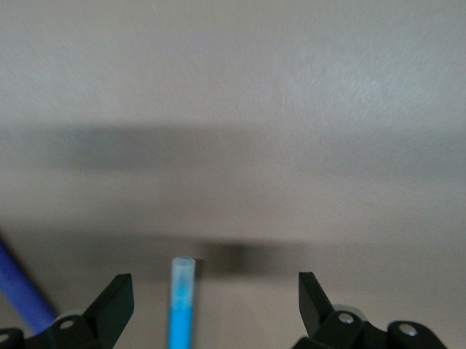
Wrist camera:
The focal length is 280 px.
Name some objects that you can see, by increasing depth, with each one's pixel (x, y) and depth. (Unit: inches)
1. light blue tube: [183, 268]; 7.7 in
2. dark blue tube: [17, 288]; 7.8 in

